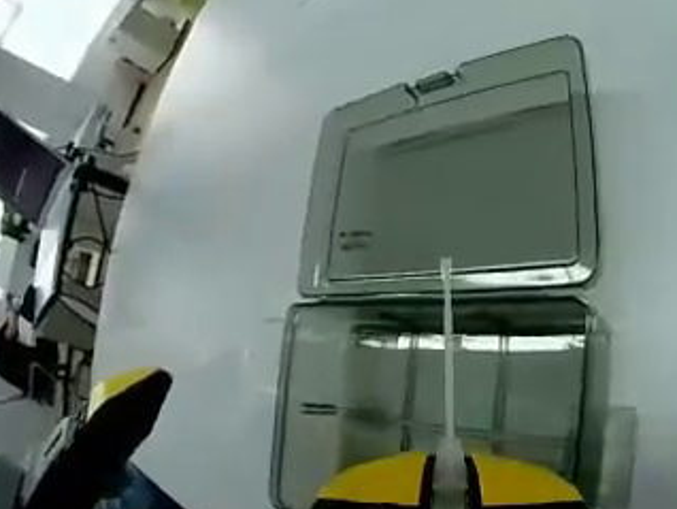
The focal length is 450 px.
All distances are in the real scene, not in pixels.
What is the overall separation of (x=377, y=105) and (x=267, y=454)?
25.0cm

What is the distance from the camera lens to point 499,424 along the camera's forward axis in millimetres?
190

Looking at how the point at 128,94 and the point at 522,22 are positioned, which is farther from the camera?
the point at 128,94

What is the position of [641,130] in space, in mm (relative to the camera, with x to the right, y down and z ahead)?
(144, -62, 176)

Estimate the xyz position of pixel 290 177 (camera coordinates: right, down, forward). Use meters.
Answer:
(-0.042, -0.064, 0.376)

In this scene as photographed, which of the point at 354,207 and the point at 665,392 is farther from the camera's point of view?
the point at 354,207

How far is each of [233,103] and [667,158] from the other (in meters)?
0.483

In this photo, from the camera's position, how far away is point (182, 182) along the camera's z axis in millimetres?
569

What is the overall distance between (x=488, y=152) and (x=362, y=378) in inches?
5.70

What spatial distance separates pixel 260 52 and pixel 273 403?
1.378ft

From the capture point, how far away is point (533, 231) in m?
0.171

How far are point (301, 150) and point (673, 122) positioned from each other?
286 mm

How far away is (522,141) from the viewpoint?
0.626 feet

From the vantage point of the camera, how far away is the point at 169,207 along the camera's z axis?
0.575 metres

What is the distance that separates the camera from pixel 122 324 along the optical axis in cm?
61.2

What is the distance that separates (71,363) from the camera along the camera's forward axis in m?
3.096

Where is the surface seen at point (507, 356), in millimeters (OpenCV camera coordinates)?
(78, 49, 197)

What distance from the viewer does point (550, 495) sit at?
3.07 inches

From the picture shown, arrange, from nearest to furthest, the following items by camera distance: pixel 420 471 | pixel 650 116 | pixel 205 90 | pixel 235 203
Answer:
pixel 420 471
pixel 650 116
pixel 235 203
pixel 205 90

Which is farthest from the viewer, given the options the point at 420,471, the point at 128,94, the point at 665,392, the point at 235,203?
the point at 128,94

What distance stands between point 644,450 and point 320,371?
17.6 centimetres

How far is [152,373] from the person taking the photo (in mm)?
166

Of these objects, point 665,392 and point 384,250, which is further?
point 384,250
